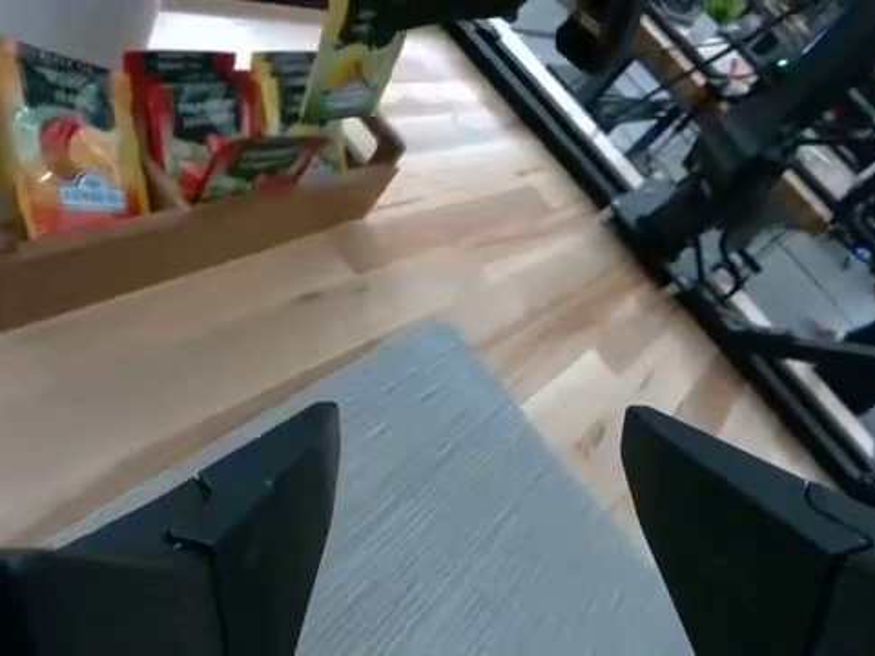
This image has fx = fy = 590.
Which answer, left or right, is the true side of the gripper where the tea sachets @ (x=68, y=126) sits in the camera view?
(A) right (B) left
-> (B) left
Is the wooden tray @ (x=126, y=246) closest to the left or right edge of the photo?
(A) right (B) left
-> (B) left
